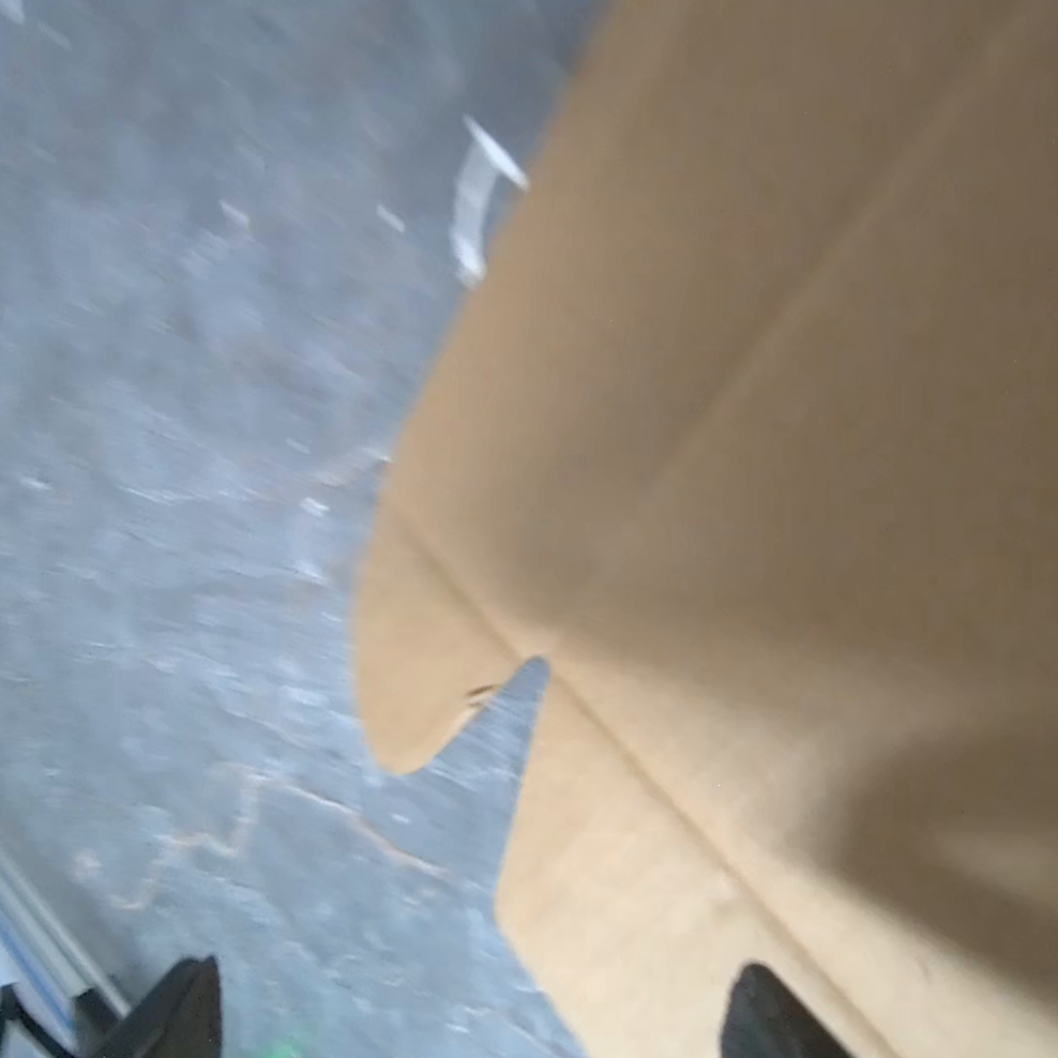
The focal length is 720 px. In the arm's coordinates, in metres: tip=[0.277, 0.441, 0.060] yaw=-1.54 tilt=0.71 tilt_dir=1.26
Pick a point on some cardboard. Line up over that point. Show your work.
Cardboard: pixel (1047, 498)
Where the gripper would land: (640, 818)
Offset right in the picture ≈ 0.051 m
Offset up in the picture ≈ 0.059 m
Picture right, in the arm's axes = (cos(yaw), sin(yaw)) = (cos(-1.54), sin(-1.54)) = (0.031, -1.000)
Picture up, in the arm's axes = (-sin(yaw), cos(yaw)) = (1.000, 0.031)
Move = offset right × picture right + offset up × picture up = 0.051 × (0.031, -1.000) + 0.059 × (1.000, 0.031) = (0.061, -0.049) m
Goal = tip + move = (0.277, 0.441) + (0.061, -0.049) = (0.338, 0.392) m
Distance to move = √(0.061² + (-0.049)²) = 0.078 m
Lined up to begin with (within 0.02 m)? 0.078 ≥ 0.02, so no
